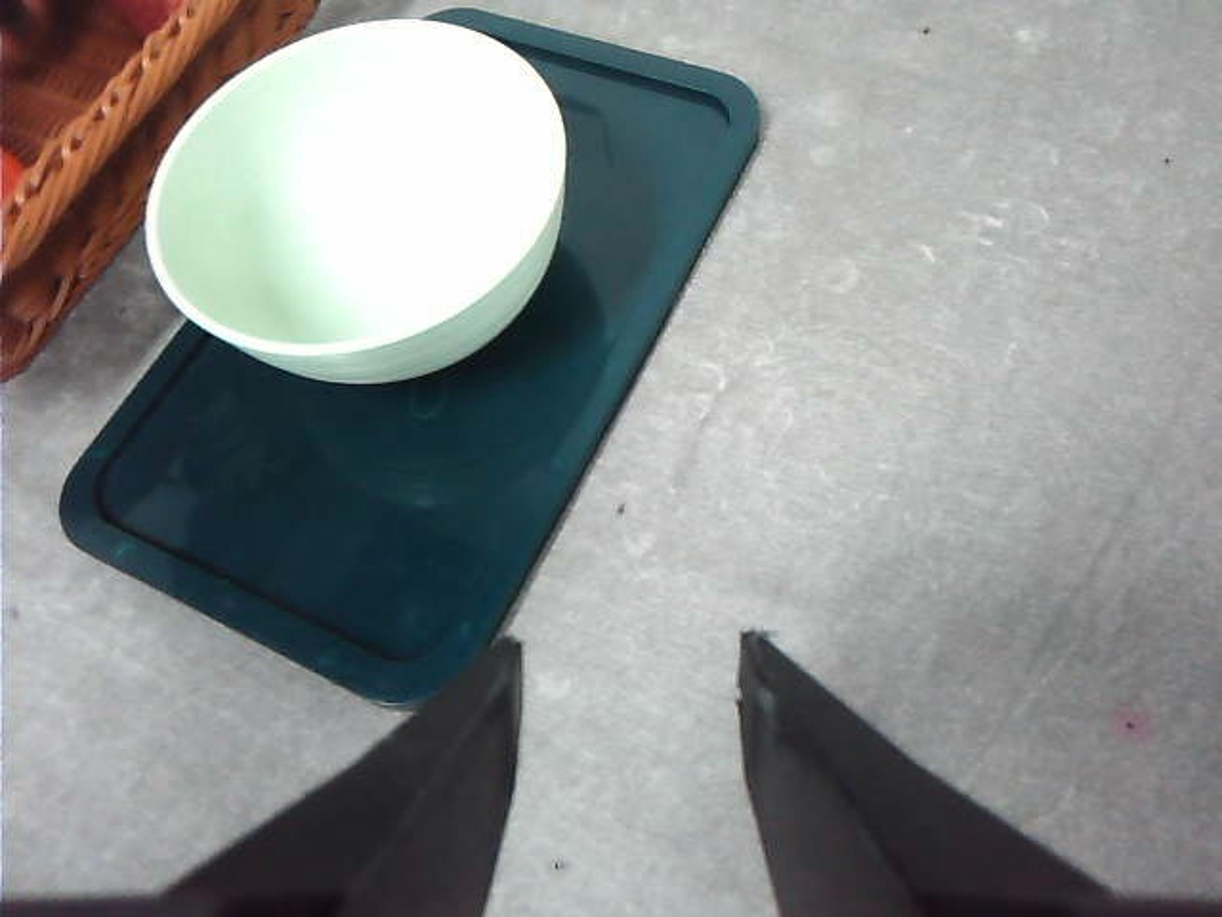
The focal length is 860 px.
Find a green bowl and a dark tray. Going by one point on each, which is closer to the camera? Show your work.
Green bowl: pixel (354, 220), depth ≈ 32.3 cm
Dark tray: pixel (363, 526), depth ≈ 28.6 cm
Depths: 28.6 < 32.3
Closer: dark tray
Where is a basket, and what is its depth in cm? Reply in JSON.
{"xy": [96, 115], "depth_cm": 29.0}
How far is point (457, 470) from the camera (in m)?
0.29
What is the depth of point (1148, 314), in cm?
29.4
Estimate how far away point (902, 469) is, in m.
0.28
